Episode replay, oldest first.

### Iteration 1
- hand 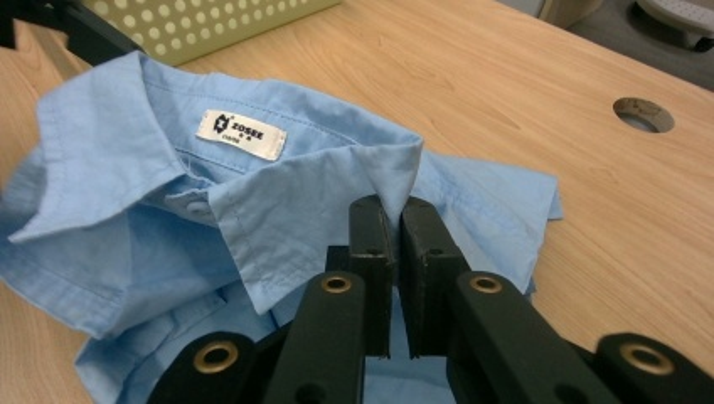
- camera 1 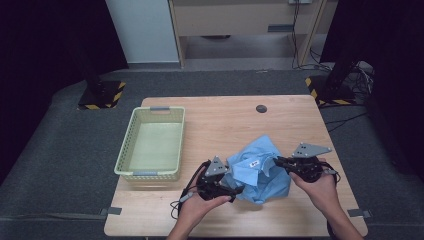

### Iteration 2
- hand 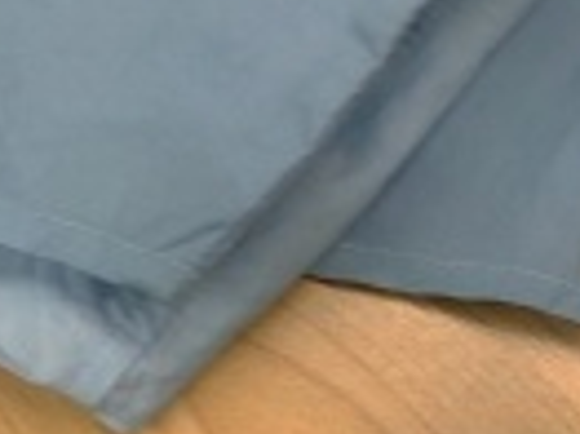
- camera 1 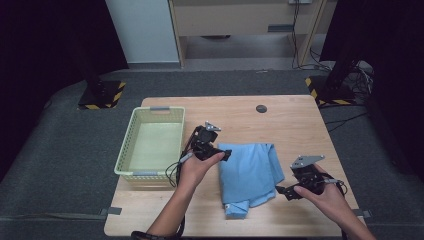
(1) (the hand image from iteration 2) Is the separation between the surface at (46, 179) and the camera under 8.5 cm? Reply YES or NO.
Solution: NO
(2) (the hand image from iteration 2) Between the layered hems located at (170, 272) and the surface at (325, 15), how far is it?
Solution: ~4.5 cm
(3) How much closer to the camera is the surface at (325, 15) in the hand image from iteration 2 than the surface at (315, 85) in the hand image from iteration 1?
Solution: 19.8 cm
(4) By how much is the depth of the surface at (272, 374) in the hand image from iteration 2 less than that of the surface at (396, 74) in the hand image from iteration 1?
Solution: 19.6 cm
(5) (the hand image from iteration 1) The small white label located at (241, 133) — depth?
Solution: ~13.9 cm
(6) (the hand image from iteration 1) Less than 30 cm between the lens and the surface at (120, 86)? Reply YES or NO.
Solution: YES
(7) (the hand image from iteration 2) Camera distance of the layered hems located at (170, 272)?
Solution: ~13.4 cm
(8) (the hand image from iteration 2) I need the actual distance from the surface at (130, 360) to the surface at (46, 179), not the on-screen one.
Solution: ~3.0 cm
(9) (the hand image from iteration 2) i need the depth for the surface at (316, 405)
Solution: ~15.8 cm
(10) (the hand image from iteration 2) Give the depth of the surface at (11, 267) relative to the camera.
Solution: ~15.3 cm
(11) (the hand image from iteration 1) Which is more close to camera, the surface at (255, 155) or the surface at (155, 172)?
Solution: the surface at (155, 172)
